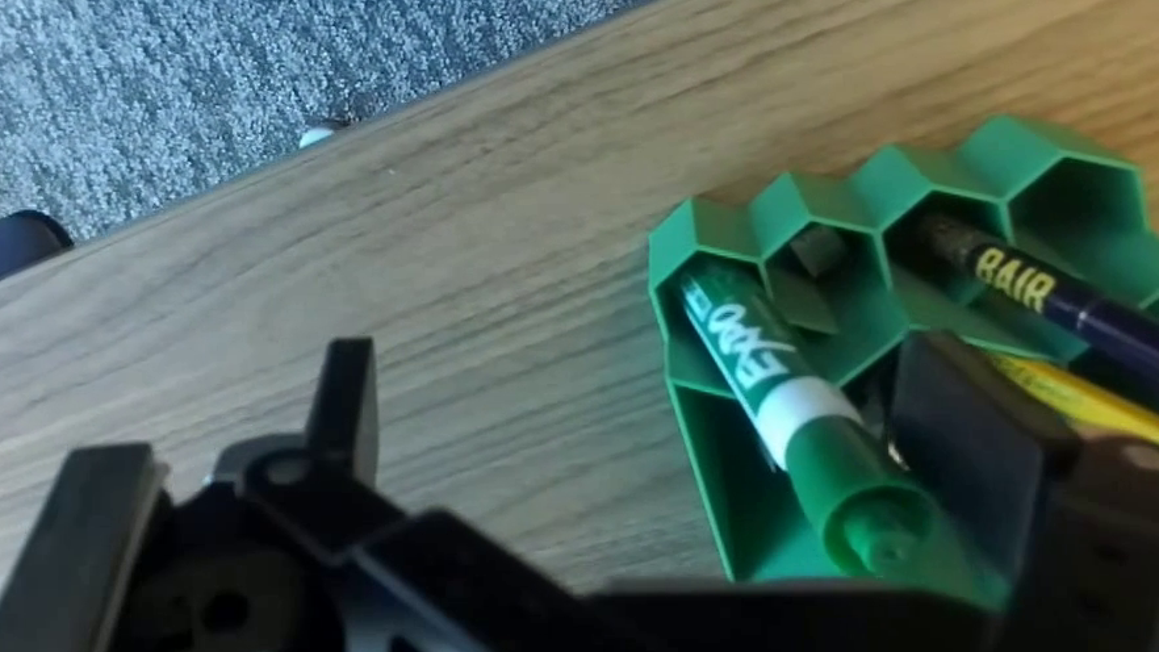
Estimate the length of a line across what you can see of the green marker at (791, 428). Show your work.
True size ≈ 1.6 cm
Opposite edges: (766, 449), (839, 390)
Size in pixels = √((839 − 766)² + (449 − 390)²) = 94 px
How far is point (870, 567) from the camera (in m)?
0.143
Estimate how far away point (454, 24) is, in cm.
99.4
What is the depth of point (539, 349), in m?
0.285
